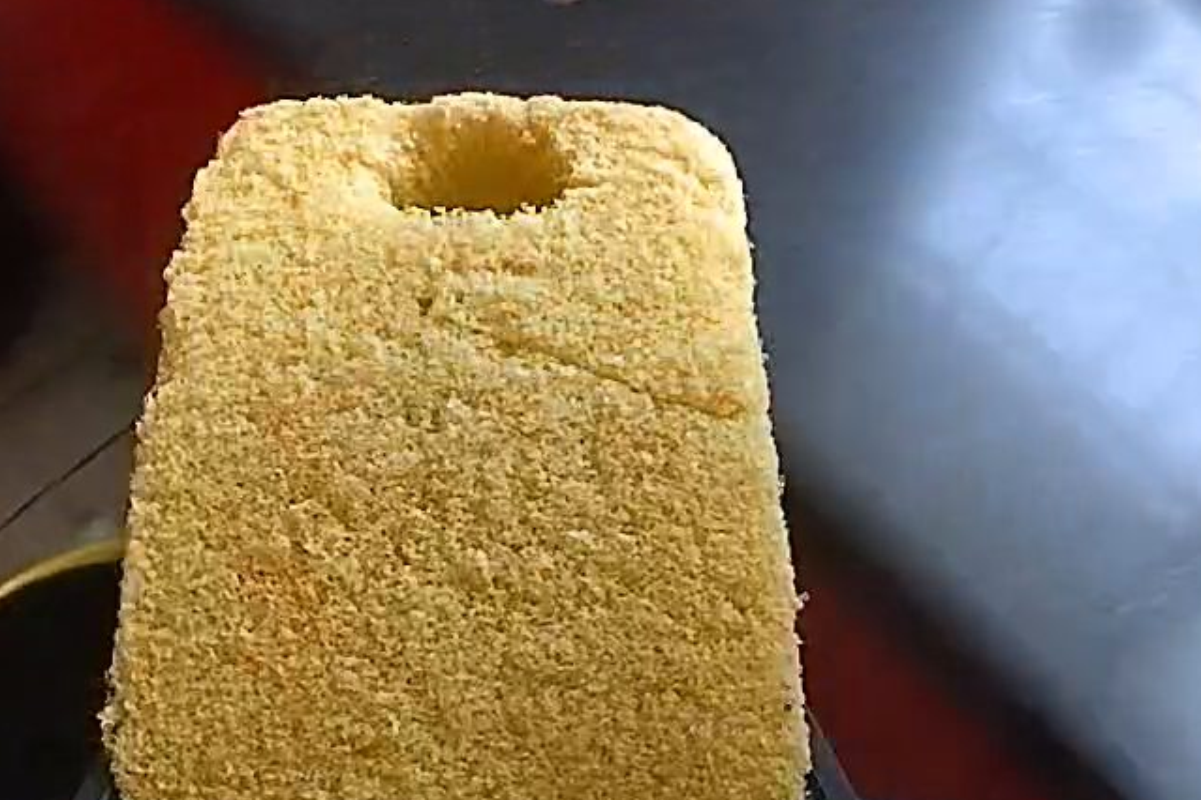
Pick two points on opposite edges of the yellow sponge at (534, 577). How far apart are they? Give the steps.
True size ~ 6.3 cm
Edges: (124, 577), (790, 577)
Size in pixels = 790 - 124 = 666 px
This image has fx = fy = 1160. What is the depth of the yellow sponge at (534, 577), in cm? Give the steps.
Depth = focal length * true size / size in pixels = 1160 * 6.3 / 666 = 11.0 cm
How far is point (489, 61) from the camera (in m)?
0.243
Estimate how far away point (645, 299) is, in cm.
12.1
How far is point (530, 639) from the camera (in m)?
0.104
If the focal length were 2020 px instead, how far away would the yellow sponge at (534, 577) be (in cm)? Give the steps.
Depth = focal length * true size / size in pixels = 2020 * 6.3 / 666 = 19.1 cm
